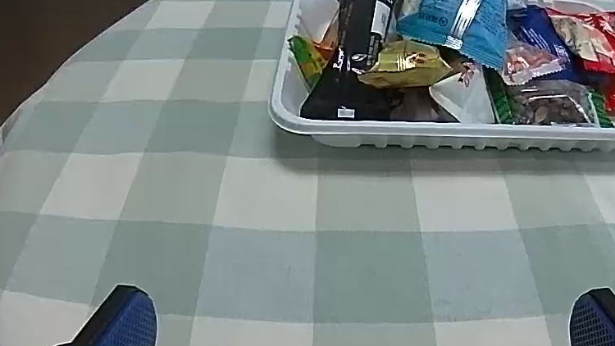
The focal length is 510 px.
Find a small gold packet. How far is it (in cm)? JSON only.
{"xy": [407, 64], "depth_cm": 27.8}
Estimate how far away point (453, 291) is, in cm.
22.1
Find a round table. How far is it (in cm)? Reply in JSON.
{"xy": [296, 247], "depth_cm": 23.7}
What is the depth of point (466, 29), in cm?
29.9
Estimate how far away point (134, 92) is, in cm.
33.0
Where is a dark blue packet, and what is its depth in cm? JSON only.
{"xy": [542, 34], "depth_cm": 34.4}
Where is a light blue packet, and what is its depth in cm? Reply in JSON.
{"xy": [456, 9], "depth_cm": 30.5}
